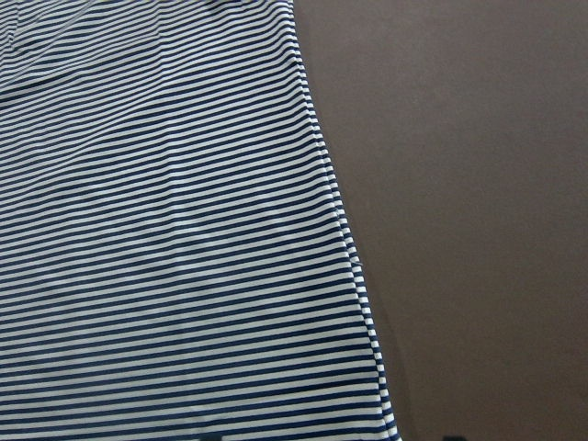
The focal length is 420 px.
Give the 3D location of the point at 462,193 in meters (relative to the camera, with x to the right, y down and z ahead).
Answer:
(0.101, -0.016, 0.257)

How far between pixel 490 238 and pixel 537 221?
2.8cm

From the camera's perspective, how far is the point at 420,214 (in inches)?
10.22

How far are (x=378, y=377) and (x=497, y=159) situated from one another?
0.481 feet

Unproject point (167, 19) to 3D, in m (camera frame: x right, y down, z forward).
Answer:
(-0.104, -0.163, 0.346)

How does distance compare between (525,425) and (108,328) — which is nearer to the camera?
(525,425)

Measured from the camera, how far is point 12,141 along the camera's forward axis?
35.0cm

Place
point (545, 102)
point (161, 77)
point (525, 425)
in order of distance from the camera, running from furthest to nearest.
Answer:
1. point (161, 77)
2. point (545, 102)
3. point (525, 425)

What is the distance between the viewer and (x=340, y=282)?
0.26m

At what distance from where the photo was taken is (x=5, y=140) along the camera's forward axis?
352mm

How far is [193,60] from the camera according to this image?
0.33 meters

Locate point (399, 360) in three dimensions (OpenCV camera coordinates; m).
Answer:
(0.059, 0.080, 0.241)

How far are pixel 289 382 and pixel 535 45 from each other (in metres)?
0.26

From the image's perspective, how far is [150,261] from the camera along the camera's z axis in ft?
0.96

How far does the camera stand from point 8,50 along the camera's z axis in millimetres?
383

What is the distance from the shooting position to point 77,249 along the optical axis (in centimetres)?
30.9

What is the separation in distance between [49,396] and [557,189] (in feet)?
1.13

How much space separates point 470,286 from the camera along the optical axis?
242 mm

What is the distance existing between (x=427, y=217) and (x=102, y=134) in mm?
247

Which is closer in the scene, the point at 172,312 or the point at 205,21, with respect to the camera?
the point at 172,312

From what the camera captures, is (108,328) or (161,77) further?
(161,77)

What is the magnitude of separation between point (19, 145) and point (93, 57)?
9.4 cm

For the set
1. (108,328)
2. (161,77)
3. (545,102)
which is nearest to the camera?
(545,102)
